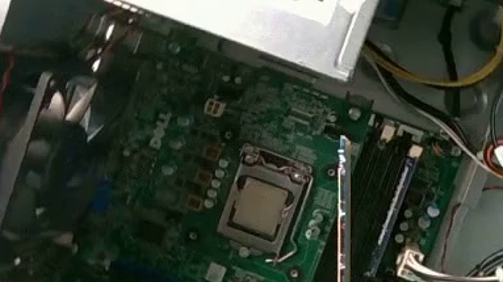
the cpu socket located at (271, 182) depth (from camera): 35 centimeters
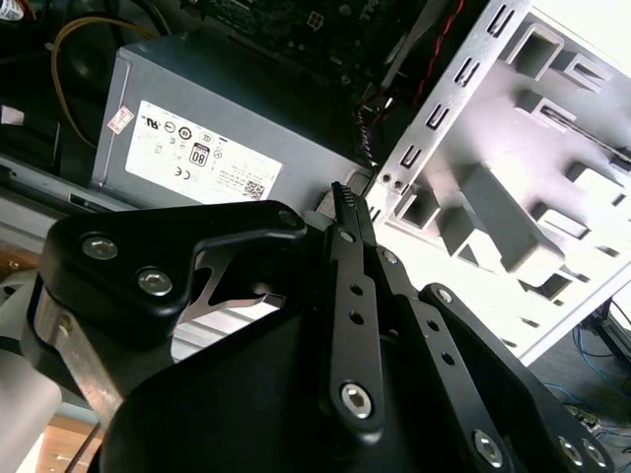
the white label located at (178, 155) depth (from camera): 21 centimeters
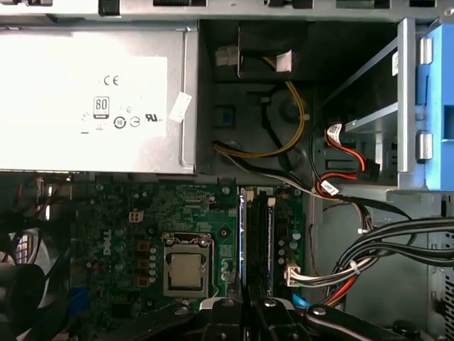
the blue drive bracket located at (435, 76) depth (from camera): 14 centimeters
